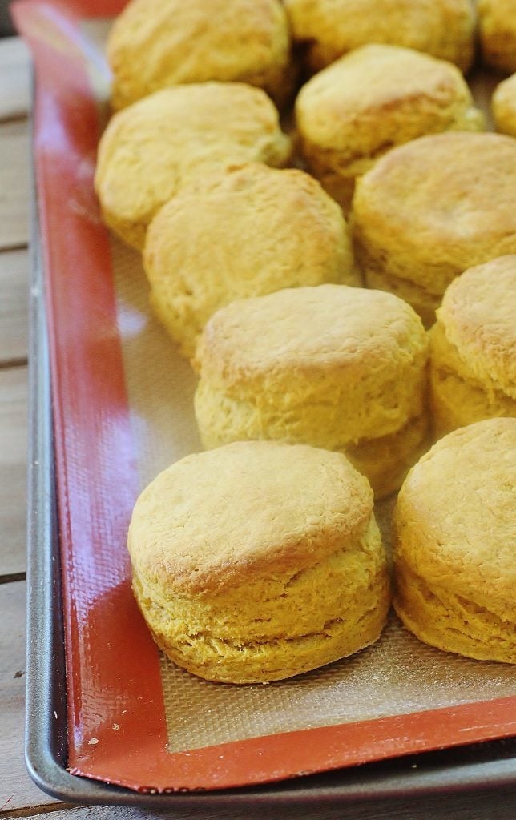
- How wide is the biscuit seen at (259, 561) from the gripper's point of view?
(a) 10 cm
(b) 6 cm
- (b) 6 cm
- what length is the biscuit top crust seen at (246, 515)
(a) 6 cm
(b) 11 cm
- (a) 6 cm
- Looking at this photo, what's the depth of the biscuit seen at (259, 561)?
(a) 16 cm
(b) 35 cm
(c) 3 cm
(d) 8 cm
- (b) 35 cm
